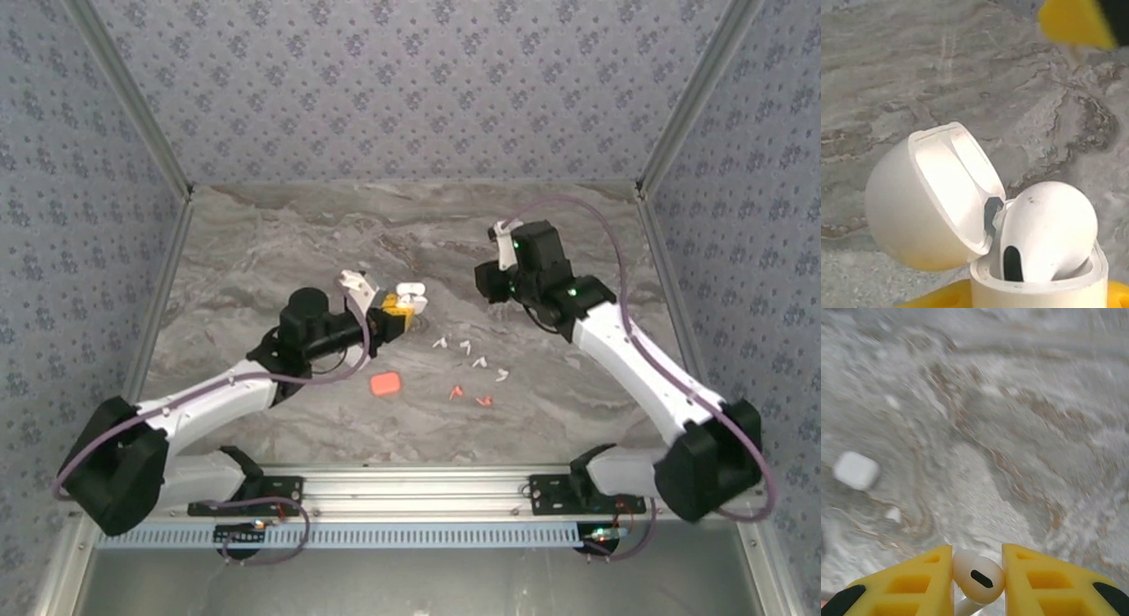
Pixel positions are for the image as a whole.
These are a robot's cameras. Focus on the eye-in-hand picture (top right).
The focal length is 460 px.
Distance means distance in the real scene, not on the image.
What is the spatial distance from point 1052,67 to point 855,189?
1.059 ft

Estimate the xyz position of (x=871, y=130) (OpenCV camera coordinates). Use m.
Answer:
(-0.099, -0.023, 0.457)

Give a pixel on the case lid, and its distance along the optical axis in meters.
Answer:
(931, 196), 0.062 meters

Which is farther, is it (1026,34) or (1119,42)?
(1026,34)

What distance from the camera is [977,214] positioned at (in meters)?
0.071

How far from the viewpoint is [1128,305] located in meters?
0.076

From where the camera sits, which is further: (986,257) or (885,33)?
(885,33)

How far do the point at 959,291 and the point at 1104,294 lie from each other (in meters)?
0.028

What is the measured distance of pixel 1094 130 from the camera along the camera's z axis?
1.652 ft

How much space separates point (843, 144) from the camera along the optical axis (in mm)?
438

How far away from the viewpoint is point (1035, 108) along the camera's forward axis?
524 millimetres

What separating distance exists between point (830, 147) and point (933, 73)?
17.1 centimetres

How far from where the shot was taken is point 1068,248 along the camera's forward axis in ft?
0.223

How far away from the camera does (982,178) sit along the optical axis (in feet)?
0.259

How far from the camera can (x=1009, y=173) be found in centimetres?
43.3

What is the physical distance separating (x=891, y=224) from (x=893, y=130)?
0.402 metres

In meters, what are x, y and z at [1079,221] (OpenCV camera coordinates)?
(0.016, 0.011, 0.069)

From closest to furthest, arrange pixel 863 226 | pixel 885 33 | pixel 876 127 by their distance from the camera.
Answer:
pixel 863 226, pixel 876 127, pixel 885 33
